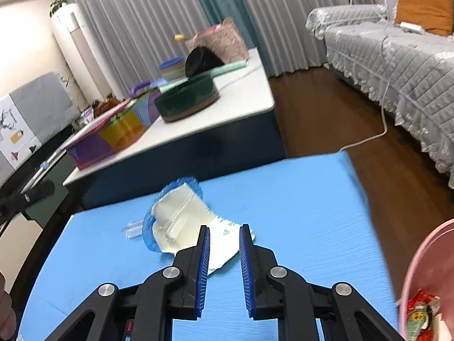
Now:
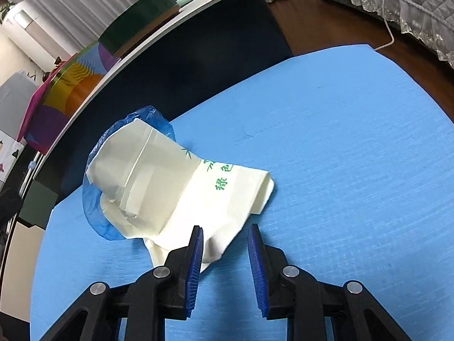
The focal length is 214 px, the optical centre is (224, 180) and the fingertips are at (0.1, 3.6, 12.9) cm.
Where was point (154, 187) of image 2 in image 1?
[187, 226]
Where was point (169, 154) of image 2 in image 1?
[199, 209]
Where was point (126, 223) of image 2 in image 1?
[165, 242]
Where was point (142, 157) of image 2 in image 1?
[185, 208]
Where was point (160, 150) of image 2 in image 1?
[194, 206]
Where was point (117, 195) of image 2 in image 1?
[165, 225]
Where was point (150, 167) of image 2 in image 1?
[187, 214]
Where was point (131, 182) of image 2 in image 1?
[175, 220]
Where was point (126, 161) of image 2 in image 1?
[176, 208]
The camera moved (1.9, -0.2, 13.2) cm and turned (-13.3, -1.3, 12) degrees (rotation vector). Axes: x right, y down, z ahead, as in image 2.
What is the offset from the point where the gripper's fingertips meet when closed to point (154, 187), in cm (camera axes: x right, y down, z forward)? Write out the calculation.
In image 1: (187, 226)
Lens distortion: small
Corrected for the turn = (187, 226) rotated by (13.3, 1.3, -12) degrees = (198, 182)
Shift in x = 198 - 154 = 44 px
Pixels from centre = 198 - 224 = -26 px
Depth = (focal length * move right - pixels from centre * move ahead) / shift = (214 * 1.9 - (-26) * 13.2) / 44 = (406.6 - (-343.2)) / 44 = 749.8 / 44 = 17.0 cm
Right of the camera = (x - centre x) * depth / focal length = (154 - 224) * 17.0 / 214 = -5.6 cm
Down from the camera = (y - centre y) * depth / focal length = (187 - 180) * 17.0 / 214 = 0.6 cm
From the fingertips = (right, down, depth) - fingertips = (-5.6, 0.6, 17.0) - (0.1, 3.6, 12.9) = (-5.7, -3.0, 4.1) cm
Between the fingers? no
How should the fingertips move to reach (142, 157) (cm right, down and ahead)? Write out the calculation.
In image 1: (185, 208)
Lens distortion: small
Corrected for the turn = (185, 208) rotated by (13.3, 1.3, -12) degrees = (192, 165)
Shift in x = 192 - 142 = 50 px
Pixels from centre = 192 - 224 = -32 px
Depth = (focal length * move right - pixels from centre * move ahead) / shift = (214 * 1.9 - (-32) * 13.2) / 50 = (406.6 - (-422.4)) / 50 = 829 / 50 = 16.6 cm
Right of the camera ~ -6.7 cm
Down from the camera ~ -1.9 cm
From the fingertips = (right, down, depth) - fingertips = (-6.7, -1.9, 16.6) - (0.1, 3.6, 12.9) = (-6.8, -5.5, 3.7) cm
Between the fingers? no
